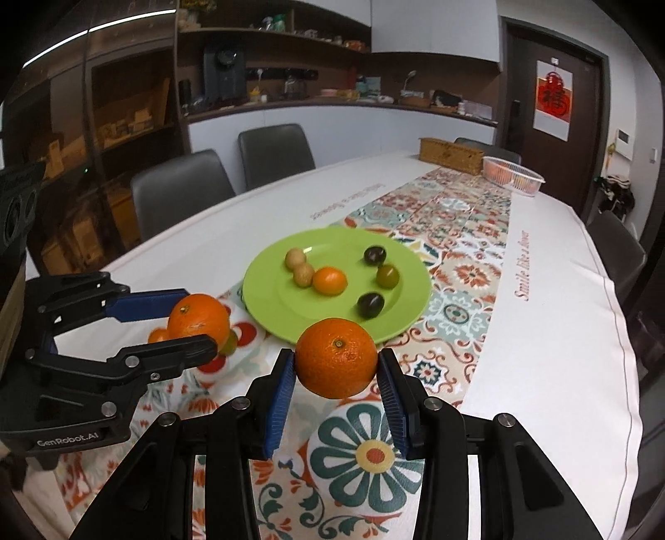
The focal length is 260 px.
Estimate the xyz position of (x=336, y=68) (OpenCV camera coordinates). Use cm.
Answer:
(-0.5, -189.2, 163.0)

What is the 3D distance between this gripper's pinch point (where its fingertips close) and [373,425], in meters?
0.10

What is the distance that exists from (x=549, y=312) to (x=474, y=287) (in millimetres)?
127

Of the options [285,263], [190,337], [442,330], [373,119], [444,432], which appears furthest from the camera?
[373,119]

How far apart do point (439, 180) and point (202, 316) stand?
78.1 cm

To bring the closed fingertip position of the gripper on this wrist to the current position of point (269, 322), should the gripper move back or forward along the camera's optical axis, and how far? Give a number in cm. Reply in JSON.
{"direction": "forward", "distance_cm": 11.4}

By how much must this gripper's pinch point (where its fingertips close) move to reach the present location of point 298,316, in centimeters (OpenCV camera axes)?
(-4.1, -0.5, 13.4)

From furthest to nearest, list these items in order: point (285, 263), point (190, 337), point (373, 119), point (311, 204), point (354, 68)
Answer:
point (354, 68), point (373, 119), point (311, 204), point (285, 263), point (190, 337)

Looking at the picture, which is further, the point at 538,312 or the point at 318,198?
the point at 318,198

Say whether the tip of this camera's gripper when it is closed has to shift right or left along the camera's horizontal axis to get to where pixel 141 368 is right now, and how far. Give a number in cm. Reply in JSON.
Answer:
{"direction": "left", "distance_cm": 8.4}

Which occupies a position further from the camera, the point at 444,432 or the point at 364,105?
the point at 364,105

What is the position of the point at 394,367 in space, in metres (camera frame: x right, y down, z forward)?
(0.024, 0.033, 0.099)

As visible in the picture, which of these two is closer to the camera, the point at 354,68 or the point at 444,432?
the point at 444,432

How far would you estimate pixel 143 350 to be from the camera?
0.288ft

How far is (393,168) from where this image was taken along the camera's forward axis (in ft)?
2.63

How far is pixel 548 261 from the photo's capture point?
37.0cm

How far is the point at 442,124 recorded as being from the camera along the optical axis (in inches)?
60.25

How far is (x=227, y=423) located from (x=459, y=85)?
2390 mm

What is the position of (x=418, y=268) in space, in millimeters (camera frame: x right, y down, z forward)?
(103, -22, 310)

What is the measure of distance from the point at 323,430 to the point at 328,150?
1574 mm

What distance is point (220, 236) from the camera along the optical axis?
42.9 centimetres

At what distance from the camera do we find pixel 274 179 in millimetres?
1087

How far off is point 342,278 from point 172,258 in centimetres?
31.0

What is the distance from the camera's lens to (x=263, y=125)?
1.03 metres

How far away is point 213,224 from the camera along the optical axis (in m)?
0.47

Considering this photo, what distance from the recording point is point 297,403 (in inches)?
7.80

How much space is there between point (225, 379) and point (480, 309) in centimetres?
29.6
